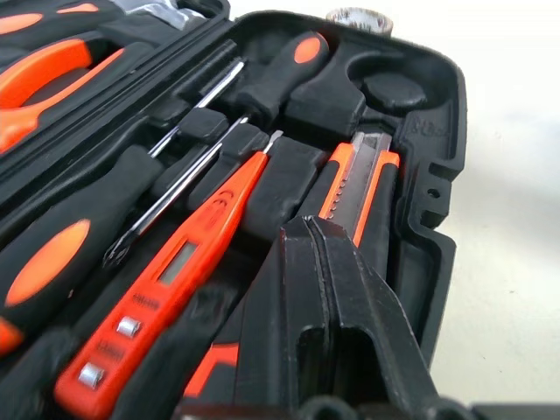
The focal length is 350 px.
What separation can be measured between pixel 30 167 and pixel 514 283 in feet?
0.618

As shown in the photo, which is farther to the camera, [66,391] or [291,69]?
[291,69]

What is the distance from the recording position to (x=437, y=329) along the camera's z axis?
0.100 meters

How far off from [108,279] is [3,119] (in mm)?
83

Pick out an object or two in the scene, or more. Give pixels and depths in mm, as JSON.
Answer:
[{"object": "orange tester screwdriver", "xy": [162, 288], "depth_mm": 105}]

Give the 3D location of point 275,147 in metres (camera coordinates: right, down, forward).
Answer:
(-0.002, -0.028, 0.149)

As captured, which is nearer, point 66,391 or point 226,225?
point 66,391

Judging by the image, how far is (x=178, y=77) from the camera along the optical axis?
0.172 meters

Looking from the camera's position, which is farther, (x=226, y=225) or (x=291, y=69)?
(x=291, y=69)

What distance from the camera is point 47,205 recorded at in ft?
0.402

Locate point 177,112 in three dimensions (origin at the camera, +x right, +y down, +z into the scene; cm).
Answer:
(-4.7, -4.6, 15.9)

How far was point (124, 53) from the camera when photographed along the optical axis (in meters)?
0.175

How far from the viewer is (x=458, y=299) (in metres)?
0.129

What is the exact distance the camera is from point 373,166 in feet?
0.486

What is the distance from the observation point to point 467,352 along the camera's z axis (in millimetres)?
117

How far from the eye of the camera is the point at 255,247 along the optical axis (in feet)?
0.411

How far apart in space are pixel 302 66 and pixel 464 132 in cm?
9.0
